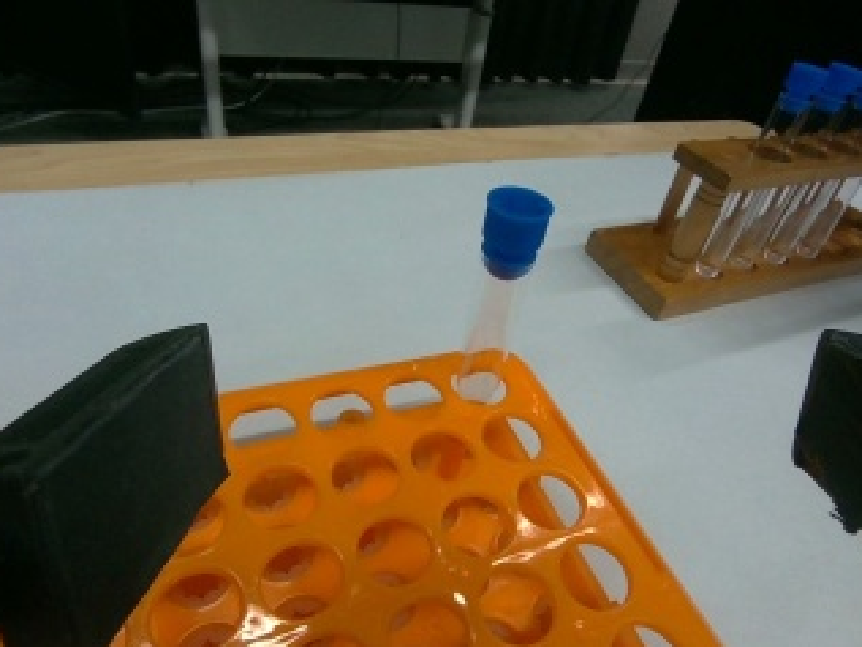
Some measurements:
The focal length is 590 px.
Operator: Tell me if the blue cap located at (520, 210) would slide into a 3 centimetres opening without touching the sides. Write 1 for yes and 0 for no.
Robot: 1
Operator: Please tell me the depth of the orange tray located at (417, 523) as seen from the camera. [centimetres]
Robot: 15.0 centimetres
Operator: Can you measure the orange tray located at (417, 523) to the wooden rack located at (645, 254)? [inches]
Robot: 9.4 inches
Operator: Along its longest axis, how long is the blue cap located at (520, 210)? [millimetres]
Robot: 23 millimetres
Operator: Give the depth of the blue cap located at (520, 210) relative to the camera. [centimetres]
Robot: 14.3 centimetres
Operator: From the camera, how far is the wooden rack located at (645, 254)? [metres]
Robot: 0.336 metres
